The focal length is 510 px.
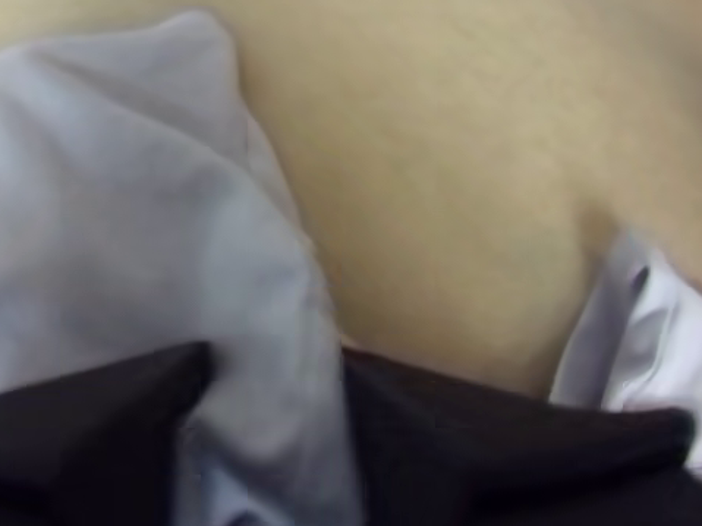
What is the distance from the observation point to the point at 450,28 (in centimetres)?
19.1

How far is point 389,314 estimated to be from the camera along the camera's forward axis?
0.476 ft

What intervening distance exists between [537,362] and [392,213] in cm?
6.4

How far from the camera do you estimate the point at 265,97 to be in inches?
6.76

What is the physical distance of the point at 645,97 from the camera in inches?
7.33

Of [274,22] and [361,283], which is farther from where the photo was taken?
[274,22]

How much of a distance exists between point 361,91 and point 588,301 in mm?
106

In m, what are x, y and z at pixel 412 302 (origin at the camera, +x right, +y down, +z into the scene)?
(0.018, 0.012, 0.147)

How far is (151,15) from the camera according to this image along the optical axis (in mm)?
187

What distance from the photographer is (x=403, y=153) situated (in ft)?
0.54

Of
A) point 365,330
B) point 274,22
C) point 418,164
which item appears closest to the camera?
point 365,330

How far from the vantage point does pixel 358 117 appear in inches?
6.69

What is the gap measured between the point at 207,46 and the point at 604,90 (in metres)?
0.16

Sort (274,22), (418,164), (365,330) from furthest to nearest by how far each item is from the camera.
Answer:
(274,22)
(418,164)
(365,330)

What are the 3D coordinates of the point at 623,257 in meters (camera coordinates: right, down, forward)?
(0.089, 0.000, 0.147)

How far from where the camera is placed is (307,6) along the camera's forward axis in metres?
0.19

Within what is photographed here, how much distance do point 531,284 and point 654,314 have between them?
0.04m

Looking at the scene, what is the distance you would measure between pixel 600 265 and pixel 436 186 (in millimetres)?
62

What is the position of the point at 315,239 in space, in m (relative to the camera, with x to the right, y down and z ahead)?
(-0.011, -0.007, 0.152)

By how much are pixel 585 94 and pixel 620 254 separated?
0.07 metres

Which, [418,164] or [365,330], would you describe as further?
[418,164]

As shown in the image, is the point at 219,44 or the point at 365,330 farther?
the point at 219,44

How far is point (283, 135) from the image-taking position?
16.6 centimetres
